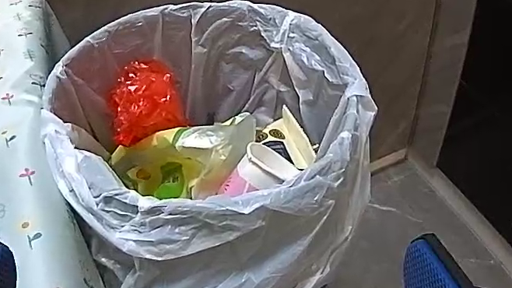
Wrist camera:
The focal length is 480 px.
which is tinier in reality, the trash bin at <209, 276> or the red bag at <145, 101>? the red bag
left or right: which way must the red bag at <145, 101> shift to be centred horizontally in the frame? right
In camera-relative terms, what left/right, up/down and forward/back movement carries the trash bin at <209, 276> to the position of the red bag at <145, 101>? left 0.056 meters; up 0.116 meters; forward 0.109 meters
